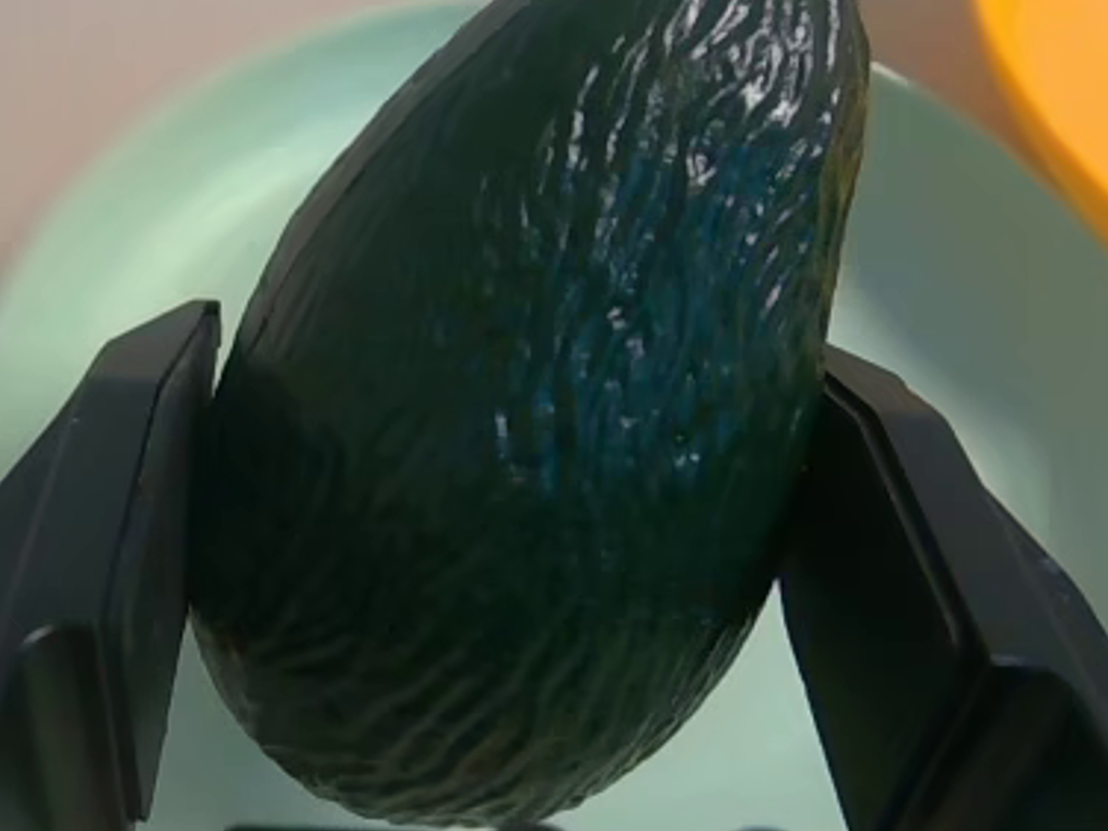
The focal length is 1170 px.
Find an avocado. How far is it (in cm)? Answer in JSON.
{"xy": [511, 419], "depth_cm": 8.8}
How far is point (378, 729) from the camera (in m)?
0.097
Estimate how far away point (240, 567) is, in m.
0.099
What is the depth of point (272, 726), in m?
0.103
